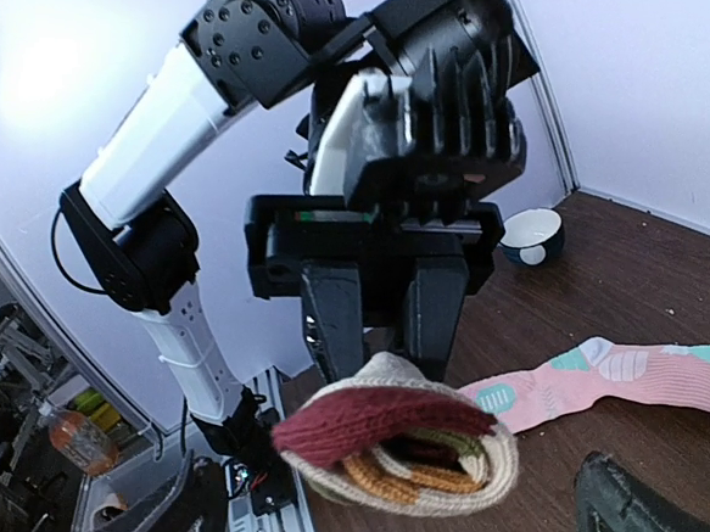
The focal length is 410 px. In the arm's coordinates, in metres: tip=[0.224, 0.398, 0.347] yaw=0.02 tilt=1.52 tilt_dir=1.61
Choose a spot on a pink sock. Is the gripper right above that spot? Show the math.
Pink sock: at (649, 375)
Where the gripper would land: (398, 484)
Gap right in the image ≈ 0.168 m
Gap up in the image ≈ 0.224 m
Image right, in the arm's axes = (cos(yaw), sin(yaw)) = (cos(0.02), sin(0.02)) = (1.000, 0.020)
Image up, in the arm's axes = (-sin(yaw), cos(yaw)) = (-0.020, 1.000)
Move = gap right × image right + gap up × image up = 0.168 × (1.000, 0.020) + 0.224 × (-0.020, 1.000) = (0.164, 0.227) m
New position = tip + move = (0.224, 0.398) + (0.164, 0.227) = (0.388, 0.625) m
Length of the move = √(0.164² + 0.227²) = 0.280 m
Lined up (within 0.02 m)? 0.280 ≥ 0.02, so no
